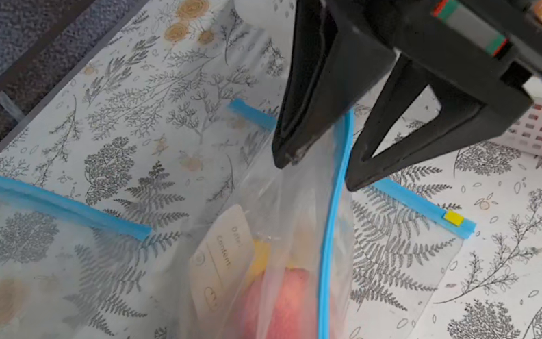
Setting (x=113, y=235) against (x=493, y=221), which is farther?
(x=113, y=235)

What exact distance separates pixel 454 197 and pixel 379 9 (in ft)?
0.856

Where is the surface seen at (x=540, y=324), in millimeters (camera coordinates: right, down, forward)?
(191, 102, 297)

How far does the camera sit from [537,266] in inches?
12.61

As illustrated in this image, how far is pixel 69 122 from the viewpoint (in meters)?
0.516

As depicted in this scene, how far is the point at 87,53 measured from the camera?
613 millimetres

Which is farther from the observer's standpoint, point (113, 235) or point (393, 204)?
point (113, 235)

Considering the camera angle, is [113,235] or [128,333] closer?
[128,333]

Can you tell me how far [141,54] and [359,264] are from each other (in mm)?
348

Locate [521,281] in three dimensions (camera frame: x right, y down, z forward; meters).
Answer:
(0.187, 0.078, 0.317)

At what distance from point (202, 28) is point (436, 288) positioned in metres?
0.384

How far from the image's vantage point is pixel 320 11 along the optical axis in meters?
0.177

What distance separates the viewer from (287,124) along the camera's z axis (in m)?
0.189

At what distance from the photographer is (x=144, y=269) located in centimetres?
39.5

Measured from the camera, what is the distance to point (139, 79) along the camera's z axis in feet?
1.744

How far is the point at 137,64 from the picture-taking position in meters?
0.546

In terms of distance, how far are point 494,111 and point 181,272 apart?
290 millimetres

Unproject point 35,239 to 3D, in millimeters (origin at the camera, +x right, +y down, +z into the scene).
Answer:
(-209, 62, 438)

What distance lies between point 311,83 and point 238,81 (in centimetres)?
32.9

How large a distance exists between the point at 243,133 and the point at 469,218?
22.1 centimetres

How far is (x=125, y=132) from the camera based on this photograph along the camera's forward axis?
1.611ft
